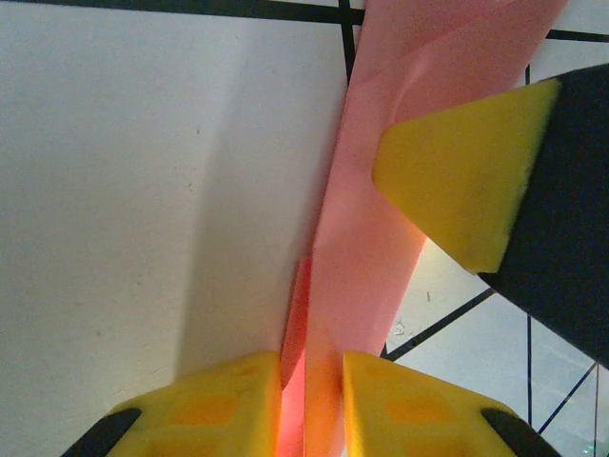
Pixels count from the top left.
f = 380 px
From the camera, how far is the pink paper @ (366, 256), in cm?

10.5cm.

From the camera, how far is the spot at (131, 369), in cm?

7.3cm.

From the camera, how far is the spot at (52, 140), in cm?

6.2cm.

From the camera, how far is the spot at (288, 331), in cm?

9.4cm.

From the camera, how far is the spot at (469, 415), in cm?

6.2cm.

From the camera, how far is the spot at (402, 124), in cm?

8.7cm.

